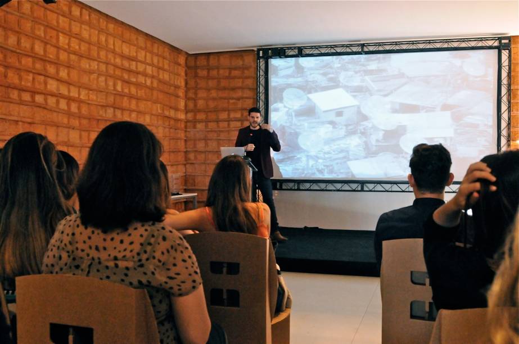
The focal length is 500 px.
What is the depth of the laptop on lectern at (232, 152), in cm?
570.7
